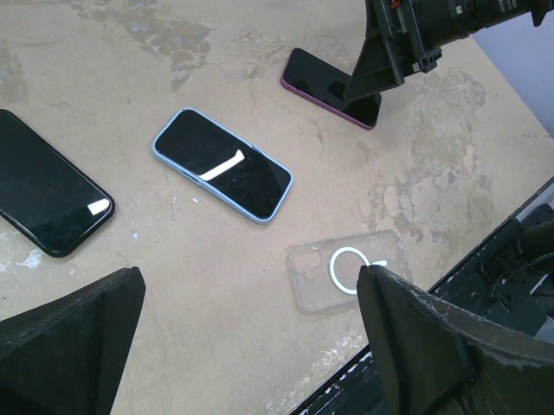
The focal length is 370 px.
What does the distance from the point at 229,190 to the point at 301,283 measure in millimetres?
126

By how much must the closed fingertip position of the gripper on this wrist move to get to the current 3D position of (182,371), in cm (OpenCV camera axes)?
(-7.6, 12.2, 18.4)

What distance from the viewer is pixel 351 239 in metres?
0.44

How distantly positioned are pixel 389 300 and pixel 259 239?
0.954 ft

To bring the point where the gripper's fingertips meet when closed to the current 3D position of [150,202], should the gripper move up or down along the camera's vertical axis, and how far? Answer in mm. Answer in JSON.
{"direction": "up", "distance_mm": 31}

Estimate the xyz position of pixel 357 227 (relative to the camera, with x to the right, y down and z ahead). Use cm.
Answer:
(9.6, 2.5, 45.2)

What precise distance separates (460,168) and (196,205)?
1.303 feet

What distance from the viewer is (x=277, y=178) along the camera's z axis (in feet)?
1.39

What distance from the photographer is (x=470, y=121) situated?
60.1 cm

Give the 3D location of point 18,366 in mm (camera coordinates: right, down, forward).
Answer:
(-53, 32, 74)

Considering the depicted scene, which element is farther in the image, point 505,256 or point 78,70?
point 505,256

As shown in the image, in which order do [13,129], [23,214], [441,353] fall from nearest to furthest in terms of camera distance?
[441,353], [23,214], [13,129]

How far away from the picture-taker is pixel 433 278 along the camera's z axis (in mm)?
464

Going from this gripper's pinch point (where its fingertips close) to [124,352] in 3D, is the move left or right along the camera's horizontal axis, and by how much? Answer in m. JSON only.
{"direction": "left", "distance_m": 0.043}

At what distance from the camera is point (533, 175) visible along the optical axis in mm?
607

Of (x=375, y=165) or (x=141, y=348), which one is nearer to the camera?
(x=141, y=348)

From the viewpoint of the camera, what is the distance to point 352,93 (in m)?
0.46

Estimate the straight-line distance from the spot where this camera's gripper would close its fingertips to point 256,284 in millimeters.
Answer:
243

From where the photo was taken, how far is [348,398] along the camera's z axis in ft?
1.22

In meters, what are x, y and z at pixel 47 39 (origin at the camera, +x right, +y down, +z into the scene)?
(-0.254, -0.186, 0.404)

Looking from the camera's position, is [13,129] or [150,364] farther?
[13,129]

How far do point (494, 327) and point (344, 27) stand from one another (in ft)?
1.91

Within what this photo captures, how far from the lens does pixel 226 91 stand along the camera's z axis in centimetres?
45.9

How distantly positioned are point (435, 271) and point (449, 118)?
260 mm

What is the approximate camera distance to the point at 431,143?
550 millimetres

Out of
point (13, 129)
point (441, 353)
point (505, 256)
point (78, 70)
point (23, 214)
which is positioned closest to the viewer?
point (441, 353)

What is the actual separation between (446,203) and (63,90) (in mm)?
492
